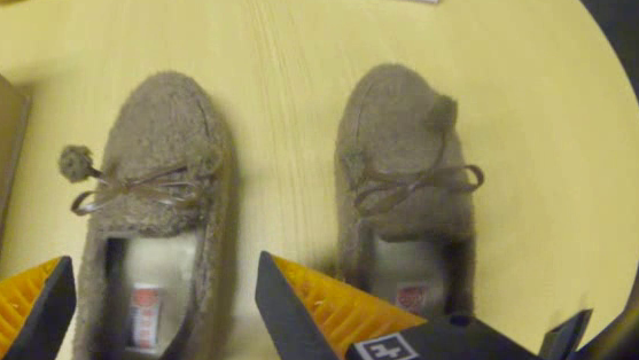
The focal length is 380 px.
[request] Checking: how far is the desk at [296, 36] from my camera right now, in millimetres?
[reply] 309 mm.
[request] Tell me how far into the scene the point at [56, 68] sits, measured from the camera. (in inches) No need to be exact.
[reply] 11 in.
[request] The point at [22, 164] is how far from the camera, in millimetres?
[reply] 235 mm.
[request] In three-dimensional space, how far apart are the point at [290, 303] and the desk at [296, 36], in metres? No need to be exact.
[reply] 0.27 m.
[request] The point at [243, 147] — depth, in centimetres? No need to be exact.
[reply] 26 cm.
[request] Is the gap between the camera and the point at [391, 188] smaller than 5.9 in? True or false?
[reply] False.
